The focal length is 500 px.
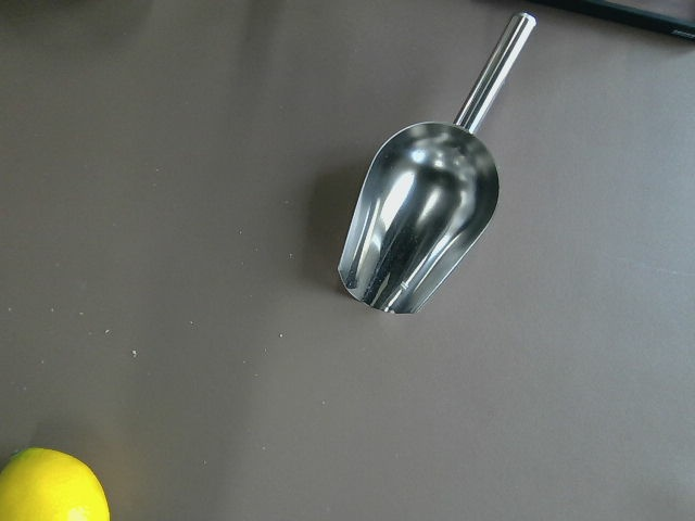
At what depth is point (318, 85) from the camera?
0.406 meters

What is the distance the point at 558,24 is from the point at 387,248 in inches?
9.38

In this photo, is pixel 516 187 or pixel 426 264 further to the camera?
pixel 516 187

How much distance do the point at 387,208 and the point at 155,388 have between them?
0.225 meters

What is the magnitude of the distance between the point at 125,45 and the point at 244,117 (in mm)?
113

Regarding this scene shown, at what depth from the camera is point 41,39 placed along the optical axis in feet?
1.317

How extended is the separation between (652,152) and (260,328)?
1.145 ft

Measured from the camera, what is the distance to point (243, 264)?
396mm

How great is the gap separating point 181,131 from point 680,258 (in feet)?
1.362

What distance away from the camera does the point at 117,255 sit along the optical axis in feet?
1.289

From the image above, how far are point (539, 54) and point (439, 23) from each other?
8.6 centimetres

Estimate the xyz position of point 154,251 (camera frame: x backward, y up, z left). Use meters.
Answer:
(-0.394, 0.006, 0.152)

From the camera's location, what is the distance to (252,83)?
0.405 meters

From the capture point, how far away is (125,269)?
15.45 inches

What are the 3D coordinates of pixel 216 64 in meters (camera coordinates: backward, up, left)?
(-0.405, 0.157, 0.107)

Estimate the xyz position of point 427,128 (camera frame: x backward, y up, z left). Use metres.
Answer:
(-0.363, 0.094, -0.057)

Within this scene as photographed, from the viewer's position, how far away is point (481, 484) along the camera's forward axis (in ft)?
1.282

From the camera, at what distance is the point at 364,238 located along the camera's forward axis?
0.378 meters

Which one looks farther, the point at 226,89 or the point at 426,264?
the point at 226,89

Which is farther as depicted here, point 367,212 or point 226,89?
point 226,89

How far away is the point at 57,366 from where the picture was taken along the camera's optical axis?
38.6cm
